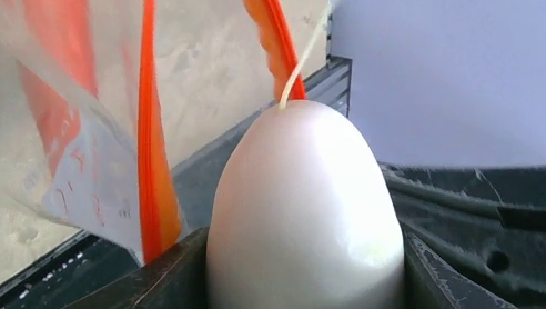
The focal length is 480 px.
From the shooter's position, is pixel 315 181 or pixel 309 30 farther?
pixel 309 30

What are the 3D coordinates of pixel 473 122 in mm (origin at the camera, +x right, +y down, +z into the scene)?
(290, -46, 663)

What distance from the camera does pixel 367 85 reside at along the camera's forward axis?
28.94 inches

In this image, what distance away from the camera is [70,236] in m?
0.392

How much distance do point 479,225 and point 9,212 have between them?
0.308 meters

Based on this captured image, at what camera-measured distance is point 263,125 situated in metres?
0.124

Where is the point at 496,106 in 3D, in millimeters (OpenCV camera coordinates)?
(311, -67, 633)

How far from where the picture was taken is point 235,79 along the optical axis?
512 millimetres

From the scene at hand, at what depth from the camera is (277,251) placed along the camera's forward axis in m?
0.106

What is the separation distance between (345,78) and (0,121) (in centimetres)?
51.3

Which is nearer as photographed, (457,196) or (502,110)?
(457,196)

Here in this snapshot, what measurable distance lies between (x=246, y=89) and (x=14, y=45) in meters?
0.261

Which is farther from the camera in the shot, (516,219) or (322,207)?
(516,219)

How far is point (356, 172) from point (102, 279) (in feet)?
1.204

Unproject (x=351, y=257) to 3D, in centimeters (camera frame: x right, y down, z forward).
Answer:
(1.8, 2.3, 10.6)

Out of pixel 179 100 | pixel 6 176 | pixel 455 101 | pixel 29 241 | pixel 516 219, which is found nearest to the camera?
pixel 516 219

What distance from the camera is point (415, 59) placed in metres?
0.671

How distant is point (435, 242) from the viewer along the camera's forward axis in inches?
6.10

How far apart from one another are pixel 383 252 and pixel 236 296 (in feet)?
0.116

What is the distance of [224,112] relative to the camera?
51.4cm

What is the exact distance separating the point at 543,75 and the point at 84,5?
0.532m

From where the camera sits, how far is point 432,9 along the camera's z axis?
625mm

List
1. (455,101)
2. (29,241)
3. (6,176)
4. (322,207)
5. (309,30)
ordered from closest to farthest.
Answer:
1. (322,207)
2. (6,176)
3. (29,241)
4. (309,30)
5. (455,101)
